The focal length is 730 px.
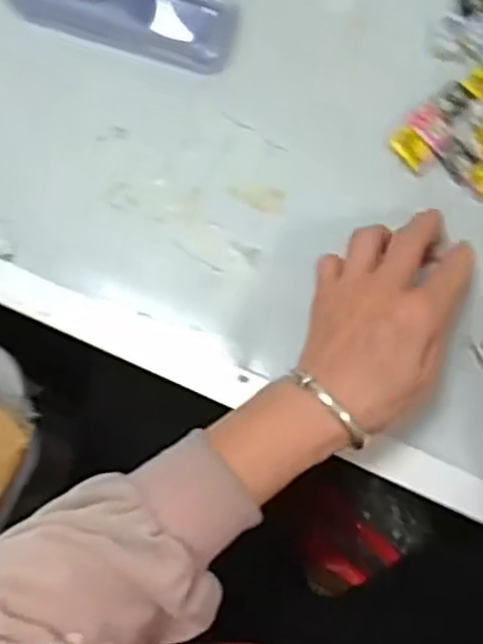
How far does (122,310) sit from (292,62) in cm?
19.4

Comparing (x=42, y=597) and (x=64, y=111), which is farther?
(x=64, y=111)

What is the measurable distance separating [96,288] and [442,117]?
0.800 feet

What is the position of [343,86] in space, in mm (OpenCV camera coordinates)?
(68, -150, 490)

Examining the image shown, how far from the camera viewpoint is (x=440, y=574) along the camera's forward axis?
662 mm

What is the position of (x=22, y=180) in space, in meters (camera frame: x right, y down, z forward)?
(-0.134, -0.085, 0.495)

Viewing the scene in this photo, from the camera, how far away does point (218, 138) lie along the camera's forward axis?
0.485m

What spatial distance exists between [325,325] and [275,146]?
14.8 cm

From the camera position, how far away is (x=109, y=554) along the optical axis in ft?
1.065

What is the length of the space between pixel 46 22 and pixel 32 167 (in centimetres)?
9.4

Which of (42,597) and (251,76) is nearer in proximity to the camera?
(42,597)

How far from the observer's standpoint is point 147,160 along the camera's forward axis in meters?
0.487

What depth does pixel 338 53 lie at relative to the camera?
1.631ft

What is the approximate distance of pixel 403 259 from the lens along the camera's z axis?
1.348ft

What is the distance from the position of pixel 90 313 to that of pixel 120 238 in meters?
0.051

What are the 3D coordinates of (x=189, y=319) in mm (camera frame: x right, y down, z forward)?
(-31, 1, 466)

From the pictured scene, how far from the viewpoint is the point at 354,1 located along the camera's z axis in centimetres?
50.7

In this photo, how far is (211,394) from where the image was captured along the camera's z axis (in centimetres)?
45.0

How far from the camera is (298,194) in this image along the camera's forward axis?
48.0 centimetres

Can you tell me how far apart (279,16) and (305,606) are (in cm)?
54.5
